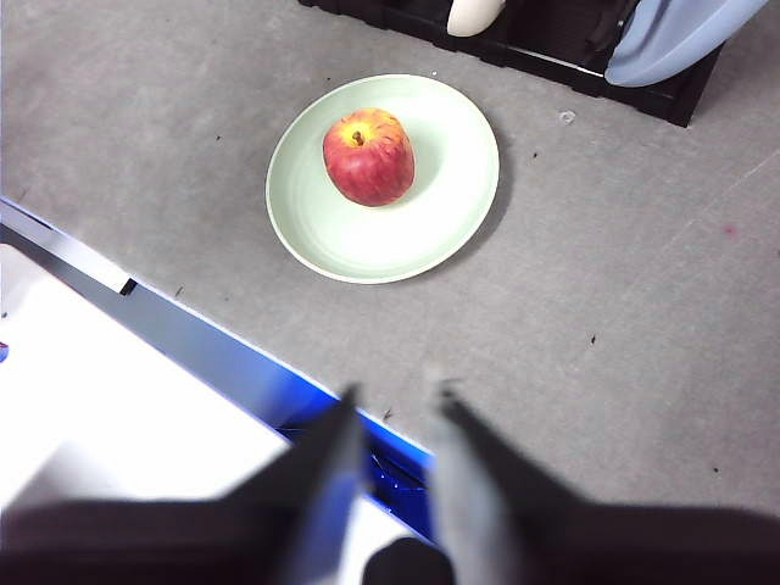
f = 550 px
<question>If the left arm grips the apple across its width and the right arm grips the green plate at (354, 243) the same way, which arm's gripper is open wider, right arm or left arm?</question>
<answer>right arm</answer>
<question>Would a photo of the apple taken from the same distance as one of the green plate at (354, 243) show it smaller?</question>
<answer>yes</answer>
